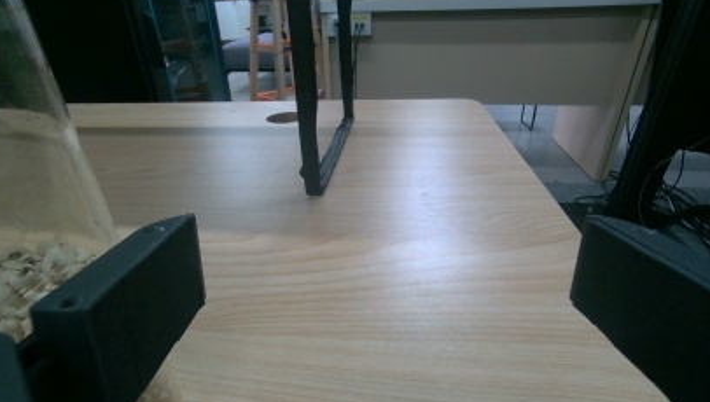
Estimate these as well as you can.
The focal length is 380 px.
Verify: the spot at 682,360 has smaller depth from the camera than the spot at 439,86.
Yes
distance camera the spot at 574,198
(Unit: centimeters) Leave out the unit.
154.3
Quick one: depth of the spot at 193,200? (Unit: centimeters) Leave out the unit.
32.1
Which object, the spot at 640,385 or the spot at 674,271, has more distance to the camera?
spot at 640,385
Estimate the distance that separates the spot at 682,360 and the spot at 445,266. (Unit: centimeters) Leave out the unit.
17.2
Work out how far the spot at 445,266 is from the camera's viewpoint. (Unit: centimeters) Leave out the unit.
24.0
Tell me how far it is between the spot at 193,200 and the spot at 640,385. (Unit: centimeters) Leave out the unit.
31.6
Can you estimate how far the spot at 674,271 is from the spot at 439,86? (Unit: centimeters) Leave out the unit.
155.5
